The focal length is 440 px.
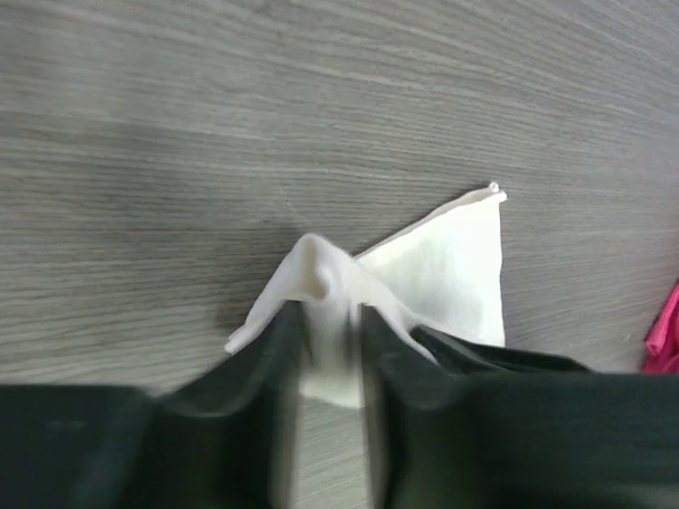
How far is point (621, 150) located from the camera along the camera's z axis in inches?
11.71

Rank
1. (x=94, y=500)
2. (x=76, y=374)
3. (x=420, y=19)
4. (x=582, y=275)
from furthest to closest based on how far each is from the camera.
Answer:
1. (x=582, y=275)
2. (x=420, y=19)
3. (x=76, y=374)
4. (x=94, y=500)

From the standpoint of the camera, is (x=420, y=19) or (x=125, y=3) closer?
(x=125, y=3)

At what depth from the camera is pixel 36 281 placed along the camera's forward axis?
0.126 metres

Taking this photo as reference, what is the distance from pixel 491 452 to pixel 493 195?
0.207 m

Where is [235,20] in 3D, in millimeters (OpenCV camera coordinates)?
(-32, -72, 136)

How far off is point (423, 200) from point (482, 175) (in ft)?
0.137

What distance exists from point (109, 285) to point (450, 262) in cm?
15.4

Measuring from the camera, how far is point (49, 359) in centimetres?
13.4

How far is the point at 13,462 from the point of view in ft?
0.098

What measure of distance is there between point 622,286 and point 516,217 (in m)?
0.187

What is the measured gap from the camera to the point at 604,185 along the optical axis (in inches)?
11.76

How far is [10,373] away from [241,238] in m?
0.080

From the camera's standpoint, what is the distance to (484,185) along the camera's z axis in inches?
8.96

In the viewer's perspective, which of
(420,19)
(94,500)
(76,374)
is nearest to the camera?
(94,500)

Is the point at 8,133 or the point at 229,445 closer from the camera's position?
the point at 229,445

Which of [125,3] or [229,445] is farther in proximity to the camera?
[125,3]

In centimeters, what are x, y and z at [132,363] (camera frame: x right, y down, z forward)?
(-7.1, 3.7, 14.9)

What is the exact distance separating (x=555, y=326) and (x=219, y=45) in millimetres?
293

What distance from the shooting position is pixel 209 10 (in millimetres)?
131

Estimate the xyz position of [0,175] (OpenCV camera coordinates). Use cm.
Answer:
(-8.9, -2.1, 11.4)

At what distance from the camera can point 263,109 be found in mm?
149

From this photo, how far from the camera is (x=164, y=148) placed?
0.135 metres
